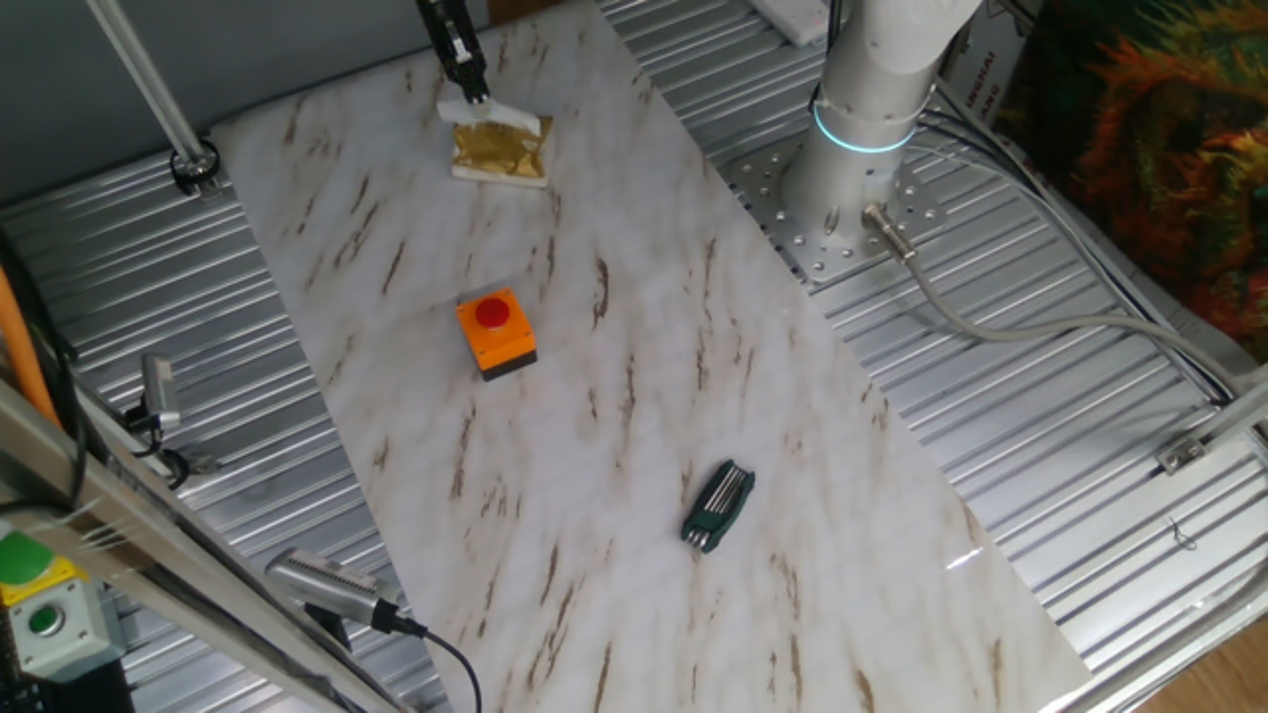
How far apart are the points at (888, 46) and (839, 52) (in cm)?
7.8
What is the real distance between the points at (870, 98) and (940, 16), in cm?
12.4
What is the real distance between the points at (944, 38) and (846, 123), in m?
0.151
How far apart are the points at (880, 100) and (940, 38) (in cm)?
9.5
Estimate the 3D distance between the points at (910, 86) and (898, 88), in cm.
1.4
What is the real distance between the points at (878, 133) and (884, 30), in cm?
15.7
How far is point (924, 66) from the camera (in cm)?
98.4
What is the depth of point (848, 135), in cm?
107.8
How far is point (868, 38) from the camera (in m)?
0.953
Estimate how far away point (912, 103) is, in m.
1.038
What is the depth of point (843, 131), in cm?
107.9
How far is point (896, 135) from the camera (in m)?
1.081
